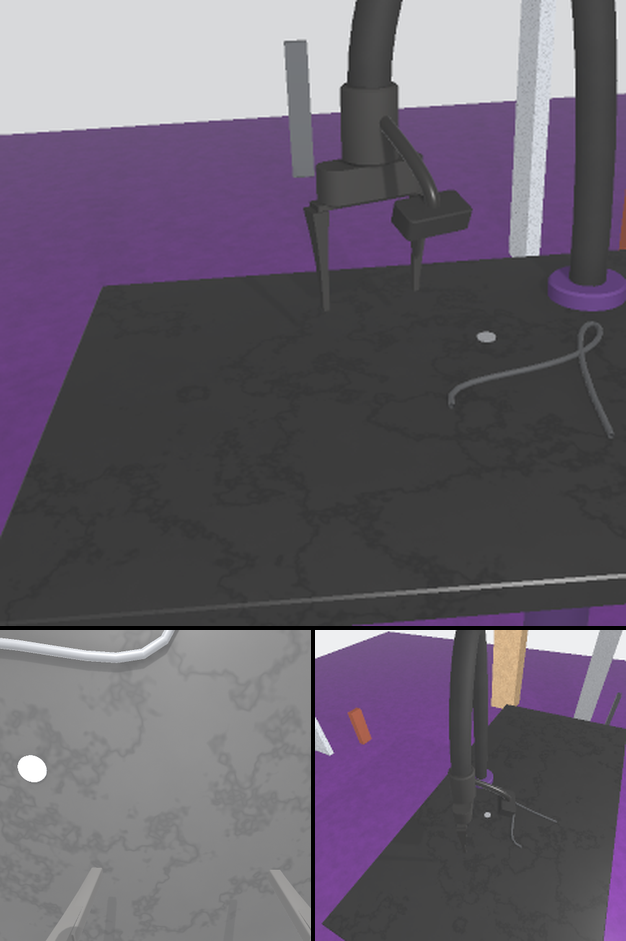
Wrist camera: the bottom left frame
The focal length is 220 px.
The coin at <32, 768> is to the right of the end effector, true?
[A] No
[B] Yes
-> [A]
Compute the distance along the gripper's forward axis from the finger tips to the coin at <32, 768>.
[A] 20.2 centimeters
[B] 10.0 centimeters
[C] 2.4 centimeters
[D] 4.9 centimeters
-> [D]
